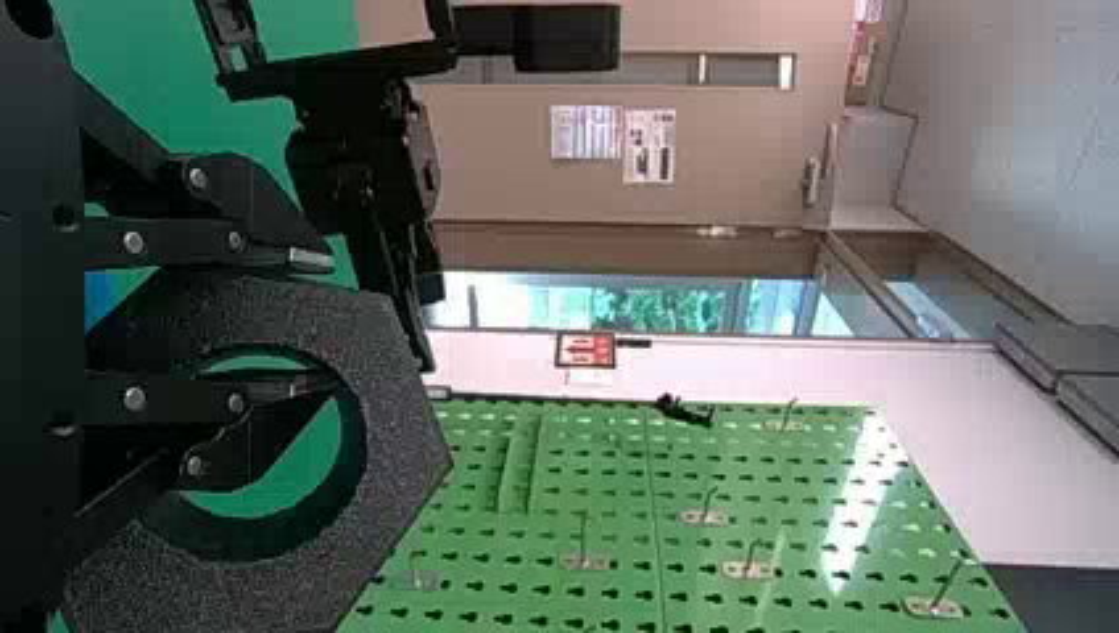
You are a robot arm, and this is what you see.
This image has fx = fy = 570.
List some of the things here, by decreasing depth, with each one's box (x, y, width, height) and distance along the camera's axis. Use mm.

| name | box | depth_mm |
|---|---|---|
| white paper notice | [552, 106, 68, 55] | 2476 |
| white paper notice | [625, 111, 51, 74] | 2438 |
| red and white sign | [557, 332, 61, 37] | 1689 |
| metal pegboard hook | [678, 485, 53, 43] | 950 |
| green pegboard | [340, 401, 684, 232] | 948 |
| metal pegboard hook | [562, 512, 50, 60] | 875 |
| metal pegboard hook | [720, 538, 56, 42] | 859 |
| metal pegboard hook | [905, 557, 64, 63] | 798 |

